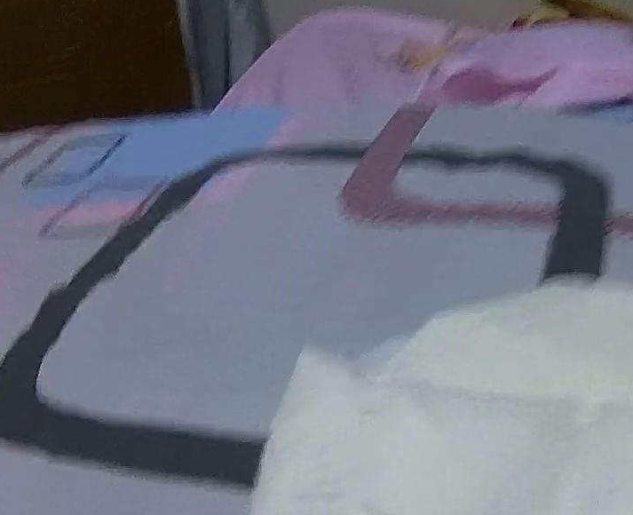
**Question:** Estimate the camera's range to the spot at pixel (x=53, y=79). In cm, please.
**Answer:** 202.5 cm.

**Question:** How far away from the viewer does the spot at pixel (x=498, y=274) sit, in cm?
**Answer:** 28.2 cm.

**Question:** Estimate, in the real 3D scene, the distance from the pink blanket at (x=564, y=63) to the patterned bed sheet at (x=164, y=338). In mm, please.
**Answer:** 457 mm.

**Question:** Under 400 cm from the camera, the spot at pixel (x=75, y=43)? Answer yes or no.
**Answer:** Yes.

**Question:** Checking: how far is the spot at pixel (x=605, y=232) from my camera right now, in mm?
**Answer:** 300 mm.

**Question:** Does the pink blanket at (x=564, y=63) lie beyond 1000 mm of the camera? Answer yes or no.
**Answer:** No.

